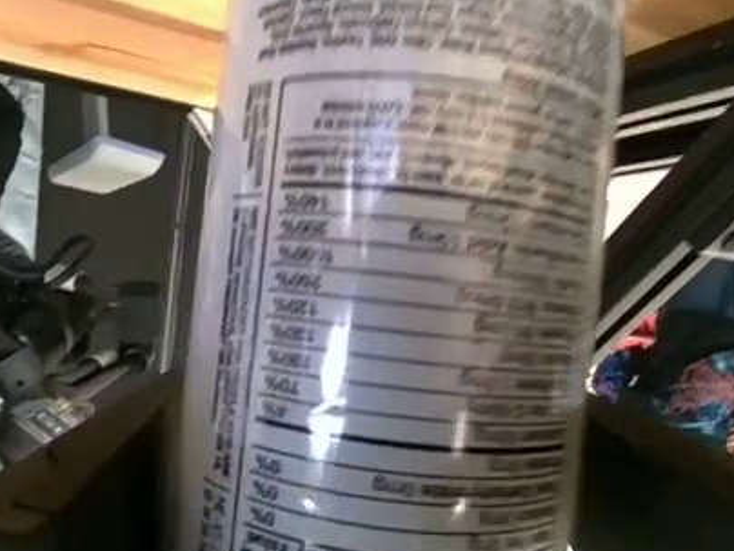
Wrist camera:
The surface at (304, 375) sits 7 cm from the camera.
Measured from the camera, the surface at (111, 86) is 28 cm away.
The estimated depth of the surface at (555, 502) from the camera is 8 cm.
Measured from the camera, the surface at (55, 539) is 6 cm away.
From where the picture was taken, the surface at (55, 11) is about 20 cm away.
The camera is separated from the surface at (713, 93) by 18 cm.
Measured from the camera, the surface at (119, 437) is 7 cm away.
